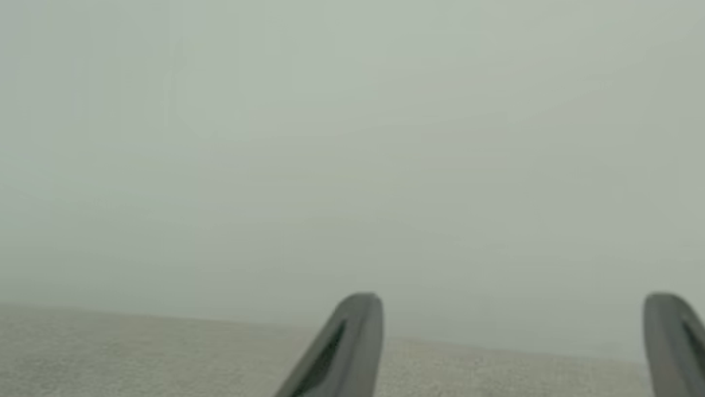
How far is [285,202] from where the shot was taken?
715 mm

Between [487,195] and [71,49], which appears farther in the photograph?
[71,49]

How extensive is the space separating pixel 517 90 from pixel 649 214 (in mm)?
168

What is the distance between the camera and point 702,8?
0.520 metres

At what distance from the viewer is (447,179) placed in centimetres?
64.3

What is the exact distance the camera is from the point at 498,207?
2.073 feet

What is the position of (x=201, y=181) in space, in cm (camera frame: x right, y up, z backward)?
(-15.2, 1.6, -74.5)

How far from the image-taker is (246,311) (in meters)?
0.772

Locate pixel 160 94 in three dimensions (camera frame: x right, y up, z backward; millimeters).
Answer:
(-185, 100, -732)

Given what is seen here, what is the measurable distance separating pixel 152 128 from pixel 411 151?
27.4 centimetres

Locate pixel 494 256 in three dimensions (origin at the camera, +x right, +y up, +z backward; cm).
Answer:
(14.0, -5.6, -64.6)

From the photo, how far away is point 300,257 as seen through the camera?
0.727 metres

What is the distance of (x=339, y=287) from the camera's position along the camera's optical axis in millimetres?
720

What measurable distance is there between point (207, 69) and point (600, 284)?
17.22 inches

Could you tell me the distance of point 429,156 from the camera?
64.4 cm

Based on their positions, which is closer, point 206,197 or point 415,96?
point 415,96

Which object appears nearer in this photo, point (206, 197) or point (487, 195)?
point (487, 195)

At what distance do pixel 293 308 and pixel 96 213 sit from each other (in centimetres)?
24.3

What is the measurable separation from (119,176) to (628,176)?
53.4cm

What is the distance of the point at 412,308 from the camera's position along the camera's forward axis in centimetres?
69.6

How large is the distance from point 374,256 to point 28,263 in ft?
1.420
